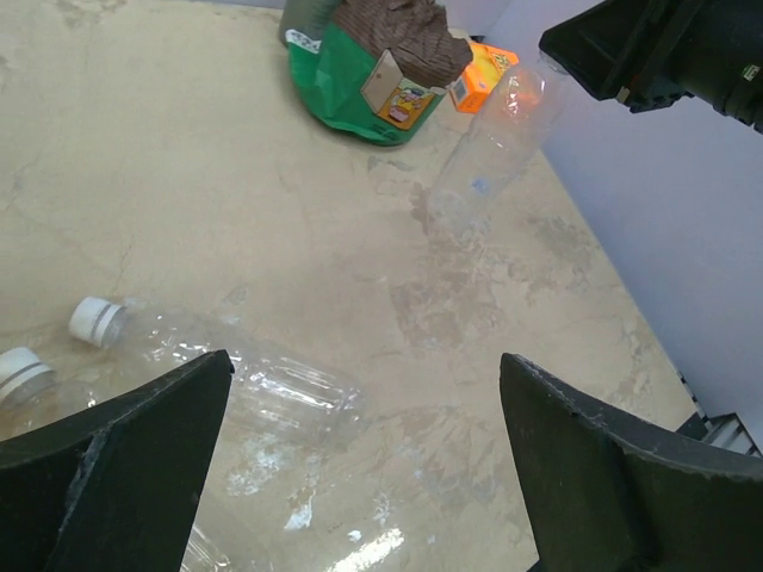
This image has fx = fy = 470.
<question>If my eyes are on the bottle near (513, 124) and I'm where the camera is, should I glance right or left to spot the white cap near (19, 364)?</question>
<answer>Left.</answer>
<question>Which of the bottle near (513, 124) or the white cap near (19, 364) does not have the other one to its right, from the camera's view?</question>
<answer>The bottle.</answer>
<question>Would the white cap near (19, 364) have a smaller row number than the bottle near (513, 124) in an image array where row 0 is the top?</question>
<answer>No.</answer>
